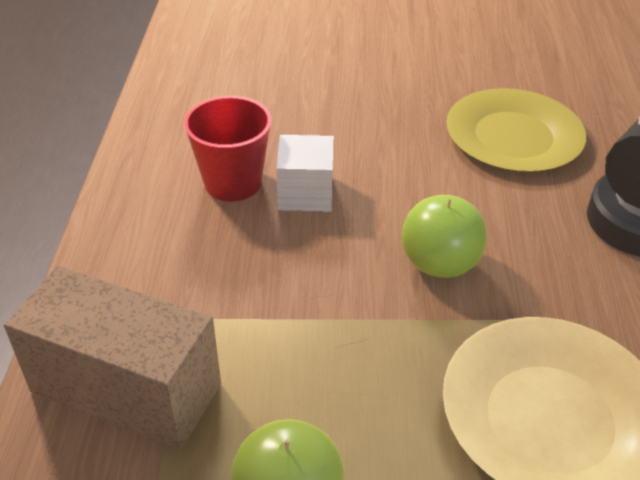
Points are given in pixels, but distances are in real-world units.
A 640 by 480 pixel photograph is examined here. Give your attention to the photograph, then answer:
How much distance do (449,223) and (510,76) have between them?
1.268ft

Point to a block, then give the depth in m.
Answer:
(305, 173), 0.830 m

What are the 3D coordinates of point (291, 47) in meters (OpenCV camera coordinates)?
(-0.038, -0.260, 1.102)

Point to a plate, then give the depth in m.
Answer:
(546, 402), 0.688 m

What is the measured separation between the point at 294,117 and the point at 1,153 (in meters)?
1.442

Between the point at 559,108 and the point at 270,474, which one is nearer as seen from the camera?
the point at 270,474

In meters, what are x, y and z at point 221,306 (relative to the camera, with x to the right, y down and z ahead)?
(-0.093, 0.063, 0.768)

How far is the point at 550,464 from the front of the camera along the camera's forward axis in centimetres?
64.6

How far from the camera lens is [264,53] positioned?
1.090 m

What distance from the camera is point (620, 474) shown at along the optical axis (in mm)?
630

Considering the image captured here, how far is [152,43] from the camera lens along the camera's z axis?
1105mm

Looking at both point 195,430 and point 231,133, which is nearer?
point 195,430

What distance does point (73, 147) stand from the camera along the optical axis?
2.194 metres

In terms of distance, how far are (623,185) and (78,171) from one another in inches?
63.96

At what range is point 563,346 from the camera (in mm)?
720

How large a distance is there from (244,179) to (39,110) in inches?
65.23

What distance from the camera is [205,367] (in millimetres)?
656

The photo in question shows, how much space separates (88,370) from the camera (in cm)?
62.7

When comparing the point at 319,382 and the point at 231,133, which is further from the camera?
the point at 231,133
